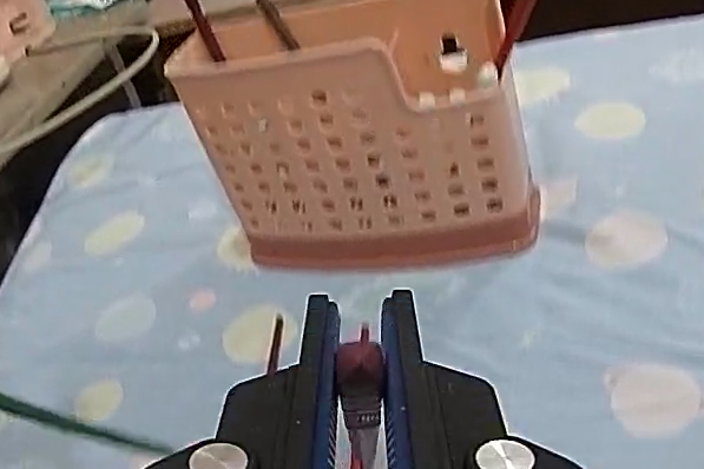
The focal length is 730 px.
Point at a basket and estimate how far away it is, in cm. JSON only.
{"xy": [360, 147], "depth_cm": 39.5}
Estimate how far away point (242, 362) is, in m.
0.40
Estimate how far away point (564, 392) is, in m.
0.32
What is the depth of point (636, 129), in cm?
47.6
